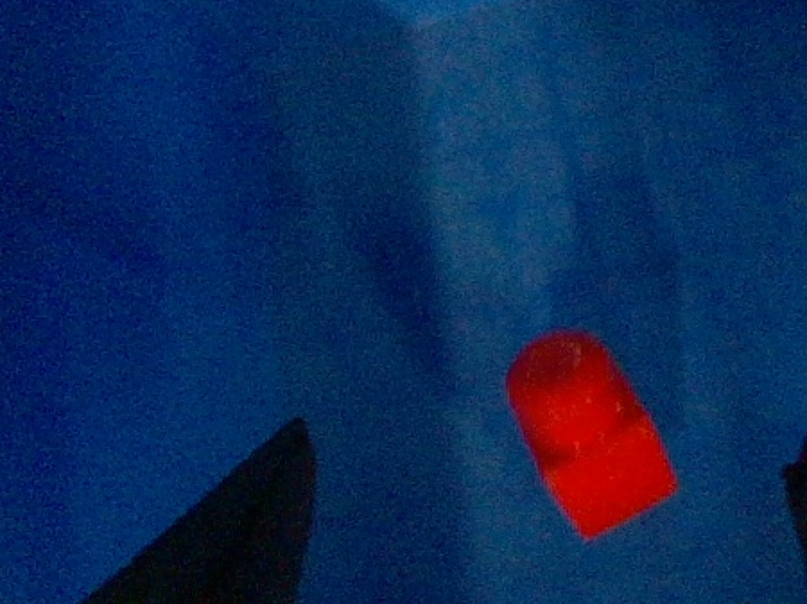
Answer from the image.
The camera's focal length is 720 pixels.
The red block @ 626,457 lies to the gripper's right.
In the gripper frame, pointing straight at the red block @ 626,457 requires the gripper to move down.
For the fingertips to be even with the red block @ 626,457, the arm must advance 2in.
